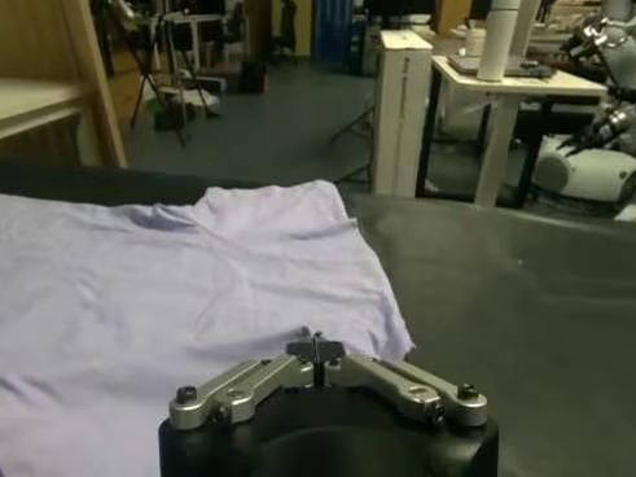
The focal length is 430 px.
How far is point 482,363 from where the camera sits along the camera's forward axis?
0.929 ft

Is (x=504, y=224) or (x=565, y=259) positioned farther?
(x=504, y=224)

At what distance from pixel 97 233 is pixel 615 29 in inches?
100.08

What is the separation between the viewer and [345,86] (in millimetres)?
5217

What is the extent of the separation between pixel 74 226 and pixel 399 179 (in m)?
0.941

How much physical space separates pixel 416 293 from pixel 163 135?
347.1 centimetres

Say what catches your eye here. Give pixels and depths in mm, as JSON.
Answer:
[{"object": "fabric", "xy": [136, 274], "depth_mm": 345}]

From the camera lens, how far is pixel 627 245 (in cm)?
42.2

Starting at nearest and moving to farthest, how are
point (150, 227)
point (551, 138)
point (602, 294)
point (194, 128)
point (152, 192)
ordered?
point (602, 294), point (150, 227), point (152, 192), point (551, 138), point (194, 128)

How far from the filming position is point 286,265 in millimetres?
366

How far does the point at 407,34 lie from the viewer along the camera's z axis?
139.2 centimetres

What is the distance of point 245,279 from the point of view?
1.131 feet

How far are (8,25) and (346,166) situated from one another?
1.992m

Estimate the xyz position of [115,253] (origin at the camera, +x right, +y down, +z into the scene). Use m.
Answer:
(-0.182, 0.013, 0.371)

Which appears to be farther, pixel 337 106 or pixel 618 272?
pixel 337 106

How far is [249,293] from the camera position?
329 mm

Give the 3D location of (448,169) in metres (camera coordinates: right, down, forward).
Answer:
(0.867, -0.461, 2.912)

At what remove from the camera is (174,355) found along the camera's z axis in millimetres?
269
